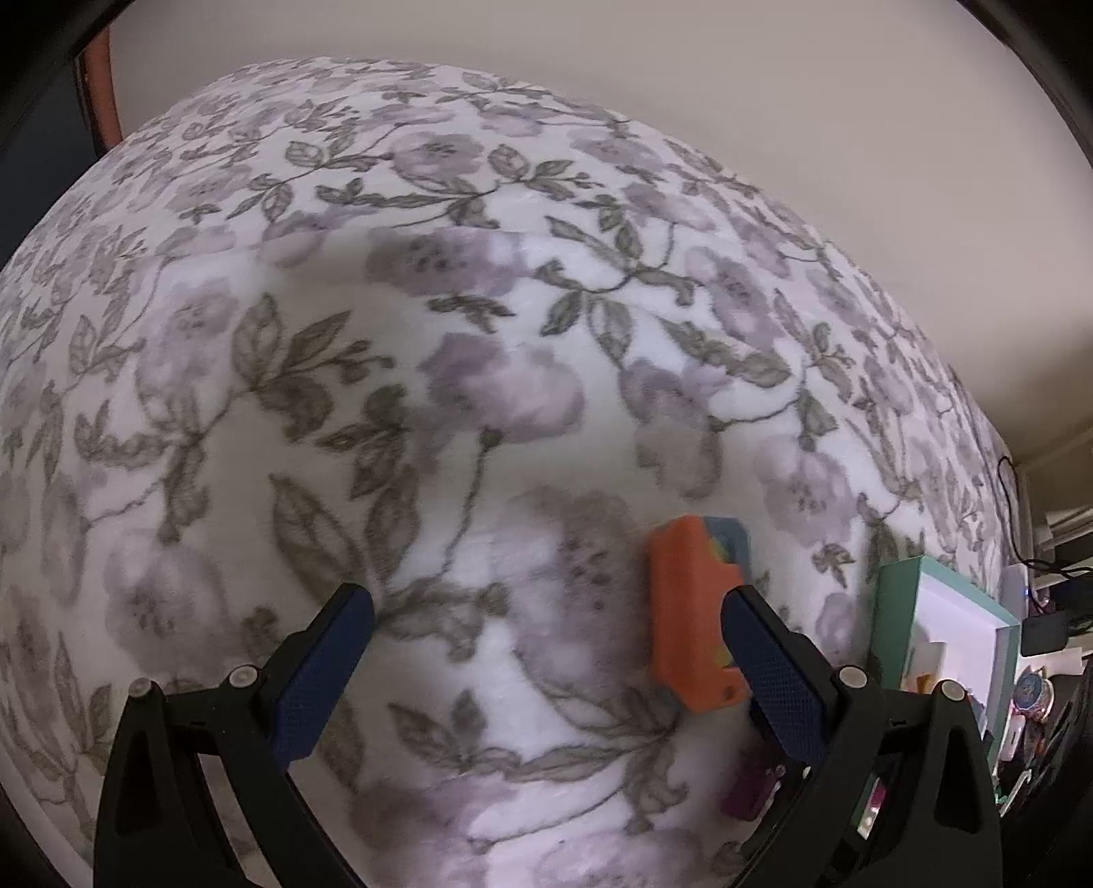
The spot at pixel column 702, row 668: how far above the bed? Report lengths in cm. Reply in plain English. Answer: Its height is 2.0 centimetres.
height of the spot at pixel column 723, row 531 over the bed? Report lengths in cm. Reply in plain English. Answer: It's 1.6 centimetres up.
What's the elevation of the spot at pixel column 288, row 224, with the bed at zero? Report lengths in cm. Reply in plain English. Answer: Its height is 0.0 centimetres.
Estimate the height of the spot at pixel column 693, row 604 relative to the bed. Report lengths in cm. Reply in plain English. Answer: Its height is 2.0 centimetres.
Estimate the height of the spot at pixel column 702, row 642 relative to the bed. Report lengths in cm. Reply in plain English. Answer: It's 2.0 centimetres up.
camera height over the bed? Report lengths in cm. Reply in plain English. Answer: It's 14.1 centimetres up.
